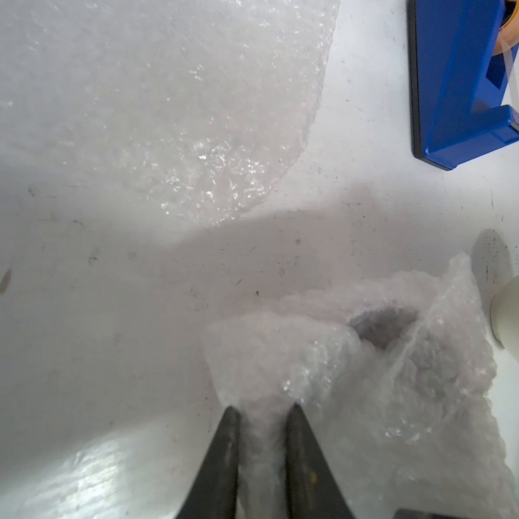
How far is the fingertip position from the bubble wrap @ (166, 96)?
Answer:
134 millimetres
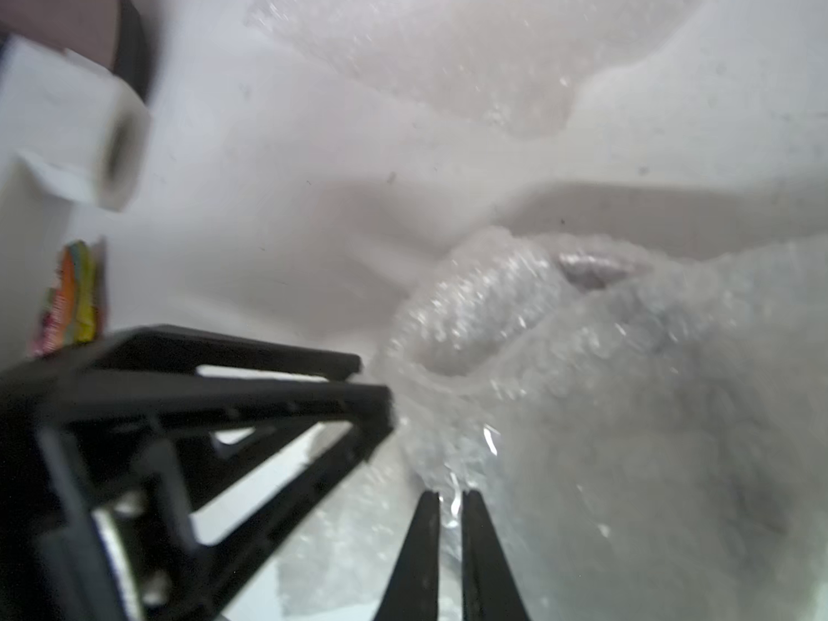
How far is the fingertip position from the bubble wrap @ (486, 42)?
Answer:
217 millimetres
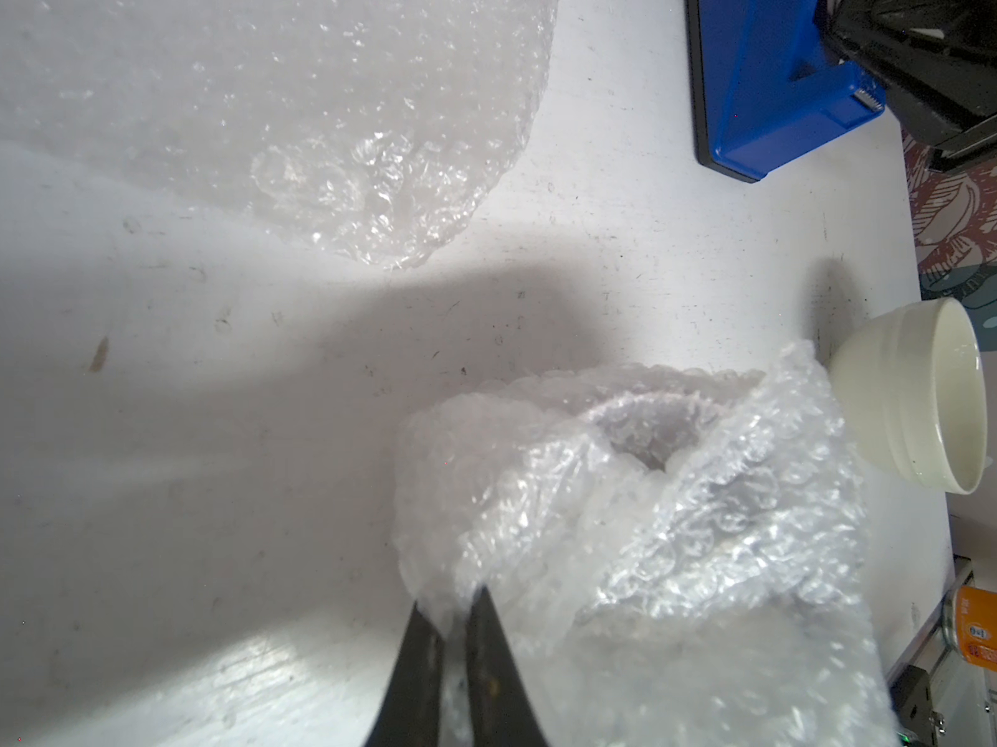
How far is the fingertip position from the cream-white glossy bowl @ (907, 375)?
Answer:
312 millimetres
